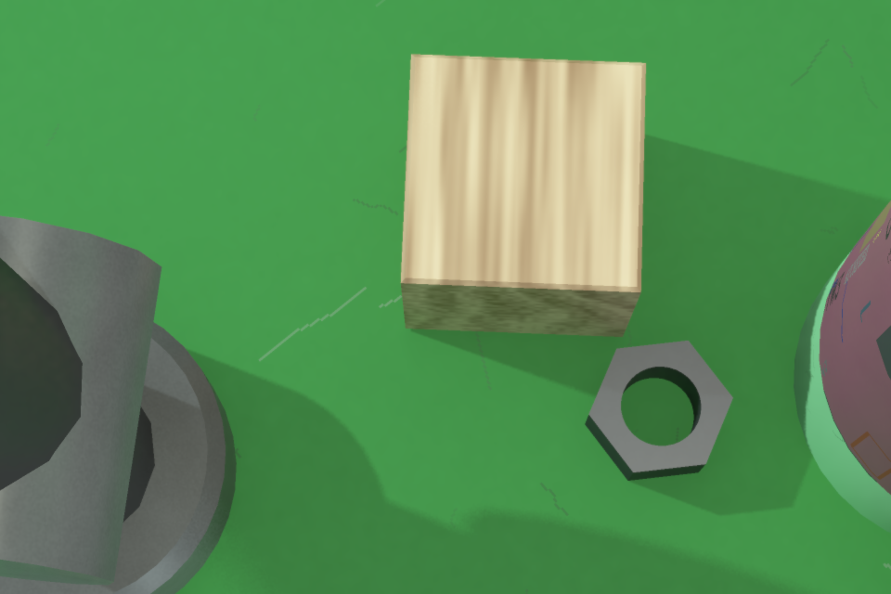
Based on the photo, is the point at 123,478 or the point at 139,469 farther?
the point at 139,469

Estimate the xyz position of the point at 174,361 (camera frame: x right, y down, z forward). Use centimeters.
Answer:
(-6.7, 1.6, 52.4)

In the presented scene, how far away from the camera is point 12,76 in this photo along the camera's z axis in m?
0.58

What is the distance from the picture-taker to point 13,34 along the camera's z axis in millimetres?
579

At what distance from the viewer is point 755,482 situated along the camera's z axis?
553 millimetres

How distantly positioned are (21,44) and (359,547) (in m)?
0.17

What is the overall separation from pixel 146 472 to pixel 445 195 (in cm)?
9.8

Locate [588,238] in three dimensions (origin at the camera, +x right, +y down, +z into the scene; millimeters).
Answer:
(34, -14, 508)

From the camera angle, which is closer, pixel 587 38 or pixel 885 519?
pixel 885 519

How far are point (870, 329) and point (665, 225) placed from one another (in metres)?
0.12

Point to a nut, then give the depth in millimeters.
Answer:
(677, 371), 543 millimeters

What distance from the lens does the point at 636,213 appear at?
20.04 inches

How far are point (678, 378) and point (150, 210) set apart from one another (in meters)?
0.15

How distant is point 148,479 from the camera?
1.693 feet

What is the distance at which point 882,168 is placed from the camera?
1.872ft

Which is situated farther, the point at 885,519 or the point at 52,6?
the point at 52,6

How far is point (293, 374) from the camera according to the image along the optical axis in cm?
55.9

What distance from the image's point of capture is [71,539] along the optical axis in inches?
16.54
